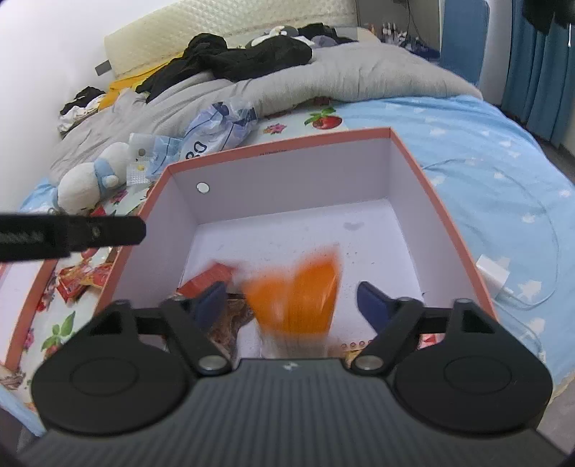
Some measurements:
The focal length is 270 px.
Distance, point [397, 200] to the blue sheet seen at [484, 151] (cm)? Answer in JSON. -> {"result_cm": 28.8}
What is the distance between the camera and the blue sheet seen at [484, 151] (cm)? Answer in JSON. -> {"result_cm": 41.7}
ok so point [209, 241] and point [124, 297], which one is further away from the camera in this shot
Answer in JSON. -> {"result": "point [209, 241]"}
how far is it point [309, 151] to point [485, 359]
(Unit: cm) Answer in JSON. -> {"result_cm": 30.6}
Camera-to-point [405, 8] range (cm)? Answer in JSON. -> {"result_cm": 130.0}
